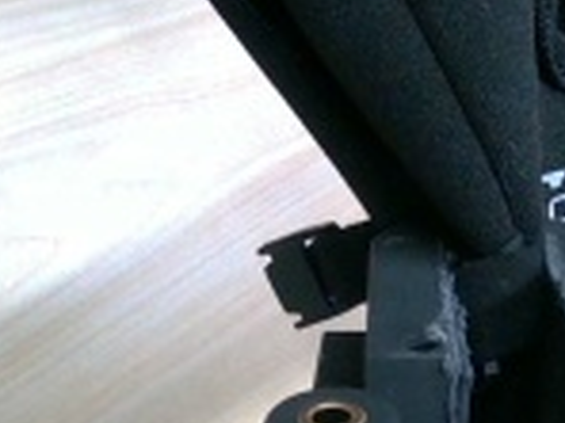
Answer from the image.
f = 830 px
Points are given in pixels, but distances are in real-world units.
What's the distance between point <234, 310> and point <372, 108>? Point <234, 310> and point <372, 108> are 6.7 inches apart.
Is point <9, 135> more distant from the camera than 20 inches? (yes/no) No.
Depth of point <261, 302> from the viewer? From the lens, point <261, 302> is about 10.2 inches away.
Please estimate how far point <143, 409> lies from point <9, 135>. The estimated distance from point <9, 135> to point <143, 409> is 3.6 inches.
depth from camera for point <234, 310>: The range from the camera to point <234, 310> is 10.1 inches.
